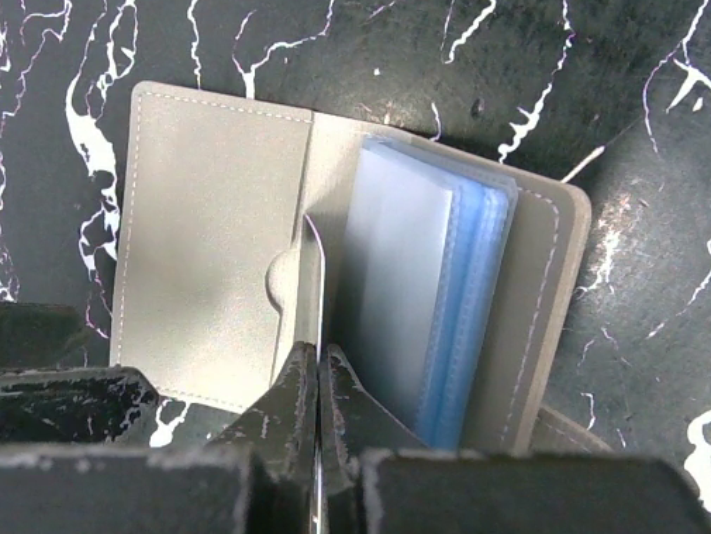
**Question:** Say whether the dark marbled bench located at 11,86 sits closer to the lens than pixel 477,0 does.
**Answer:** no

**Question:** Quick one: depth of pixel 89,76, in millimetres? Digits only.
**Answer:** 184

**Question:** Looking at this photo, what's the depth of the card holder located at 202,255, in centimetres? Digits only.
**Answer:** 18.0

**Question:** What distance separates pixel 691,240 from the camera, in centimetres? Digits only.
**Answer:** 14.0

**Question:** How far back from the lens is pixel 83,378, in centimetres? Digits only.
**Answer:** 12.3

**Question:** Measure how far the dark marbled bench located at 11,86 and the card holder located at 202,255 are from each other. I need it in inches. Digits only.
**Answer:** 3.9

